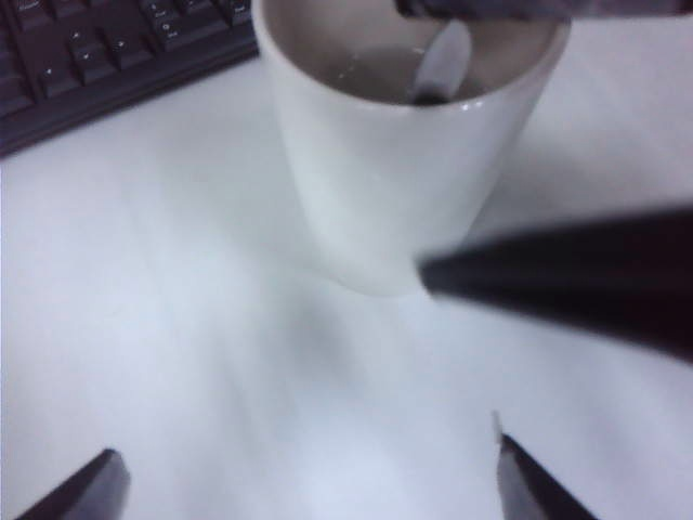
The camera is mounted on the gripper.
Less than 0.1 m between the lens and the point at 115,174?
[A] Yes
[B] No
[B] No
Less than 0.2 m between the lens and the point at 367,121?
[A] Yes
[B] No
[A] Yes
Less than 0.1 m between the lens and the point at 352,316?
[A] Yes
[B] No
[B] No
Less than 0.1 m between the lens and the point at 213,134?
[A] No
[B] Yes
[A] No
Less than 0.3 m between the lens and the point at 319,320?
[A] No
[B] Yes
[B] Yes
